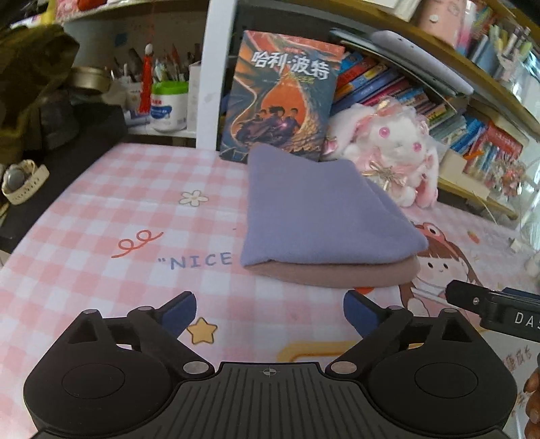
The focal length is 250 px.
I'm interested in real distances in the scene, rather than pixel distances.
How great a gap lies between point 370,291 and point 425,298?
8.1 cm

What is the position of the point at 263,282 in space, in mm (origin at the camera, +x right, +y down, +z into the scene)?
(-8, 47, 237)

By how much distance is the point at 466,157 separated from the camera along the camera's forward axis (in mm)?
440

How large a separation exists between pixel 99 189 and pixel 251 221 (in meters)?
0.237

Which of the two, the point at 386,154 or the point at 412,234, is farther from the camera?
the point at 386,154

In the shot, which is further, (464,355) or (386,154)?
(386,154)

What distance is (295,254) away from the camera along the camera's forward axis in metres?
0.214

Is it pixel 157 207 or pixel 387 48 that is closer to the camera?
pixel 157 207

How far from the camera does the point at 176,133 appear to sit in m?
0.463

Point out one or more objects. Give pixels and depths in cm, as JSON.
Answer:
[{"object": "folded clothes", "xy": [321, 209], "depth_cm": 25.3}, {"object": "checked desk mat", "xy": [101, 203], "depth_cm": 27.3}, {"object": "book", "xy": [284, 95], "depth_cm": 34.1}]

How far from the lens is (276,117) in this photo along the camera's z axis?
1.174 ft

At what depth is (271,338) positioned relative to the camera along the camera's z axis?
0.195m

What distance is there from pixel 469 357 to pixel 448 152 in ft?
1.920

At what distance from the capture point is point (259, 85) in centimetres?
34.1

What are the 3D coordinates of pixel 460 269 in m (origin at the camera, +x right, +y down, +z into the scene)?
(0.297, 0.056, 0.310)

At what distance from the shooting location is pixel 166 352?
0.065 meters

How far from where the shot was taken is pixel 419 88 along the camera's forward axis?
0.390 metres

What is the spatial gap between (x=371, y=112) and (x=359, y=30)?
7.97 inches
